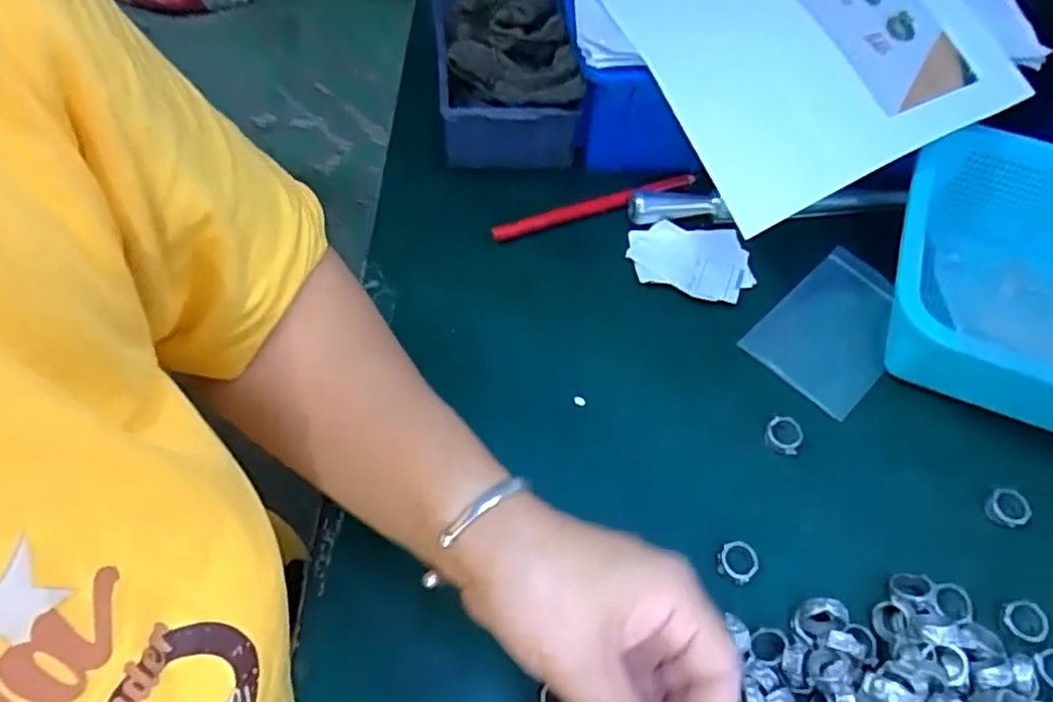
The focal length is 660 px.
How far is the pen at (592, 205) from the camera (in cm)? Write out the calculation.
Edge pixels: (490, 237), (695, 178)
Real size across the line of sight ≈ 14.7 cm
Size in pixels = √((695 − 490)² + (237 − 178)²) = 213 px
Depth = focal length × real size ÷ size in pixels = 660 × 14.7 ÷ 213 = 45.5 cm
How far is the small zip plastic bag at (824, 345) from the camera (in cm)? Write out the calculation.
Edge pixels: (882, 276), (790, 387)
Real size across the line of sight ≈ 9.5 cm
Size in pixels = √((882 − 790)² + (387 − 276)²) = 144 px
Depth = focal length × real size ÷ size in pixels = 660 × 9.5 ÷ 144 = 43.5 cm
